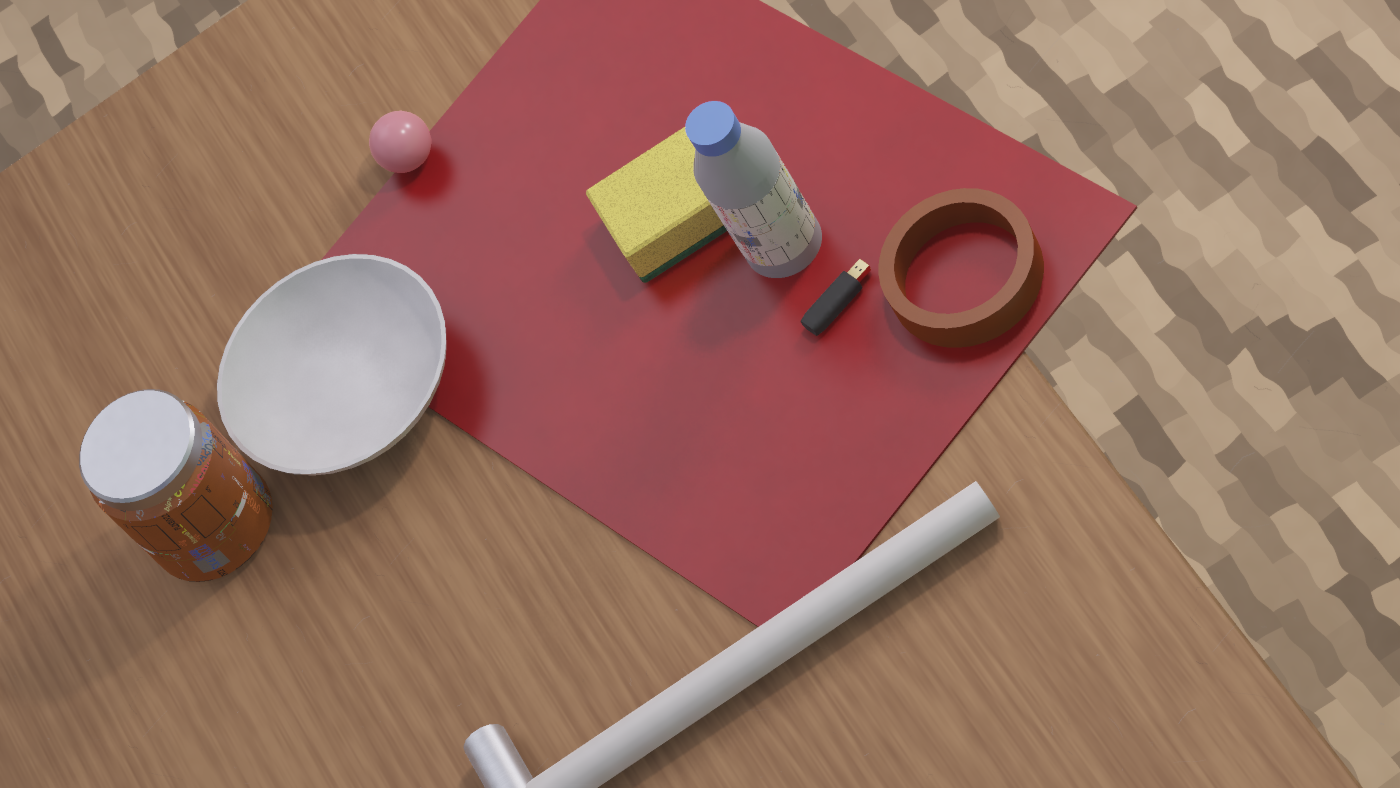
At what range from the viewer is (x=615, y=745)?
215.0cm

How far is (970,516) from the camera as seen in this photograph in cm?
214.7

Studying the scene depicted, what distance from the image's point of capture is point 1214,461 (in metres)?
2.954

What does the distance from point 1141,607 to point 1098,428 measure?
0.900m

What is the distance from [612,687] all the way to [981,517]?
0.240 m

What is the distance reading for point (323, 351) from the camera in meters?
2.374

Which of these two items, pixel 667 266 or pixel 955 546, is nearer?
pixel 955 546

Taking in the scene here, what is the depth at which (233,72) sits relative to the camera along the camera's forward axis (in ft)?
8.259

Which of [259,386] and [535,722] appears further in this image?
[259,386]

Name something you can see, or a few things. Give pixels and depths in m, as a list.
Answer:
- ball [400, 141]: 2.393 m
- sponge [657, 207]: 2.302 m

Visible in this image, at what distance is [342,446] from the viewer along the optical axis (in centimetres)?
233.5

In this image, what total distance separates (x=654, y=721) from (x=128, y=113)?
64.4 cm

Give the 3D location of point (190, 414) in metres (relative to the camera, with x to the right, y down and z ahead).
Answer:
(-0.305, 0.012, 2.253)

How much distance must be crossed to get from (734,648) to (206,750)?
13.57 inches

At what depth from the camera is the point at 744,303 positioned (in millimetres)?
2291

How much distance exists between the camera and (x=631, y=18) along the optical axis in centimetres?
242.4

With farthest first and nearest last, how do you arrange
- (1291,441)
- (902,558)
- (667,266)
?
(1291,441), (667,266), (902,558)

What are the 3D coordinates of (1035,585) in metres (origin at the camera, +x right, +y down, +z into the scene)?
(0.191, 0.109, 2.138)
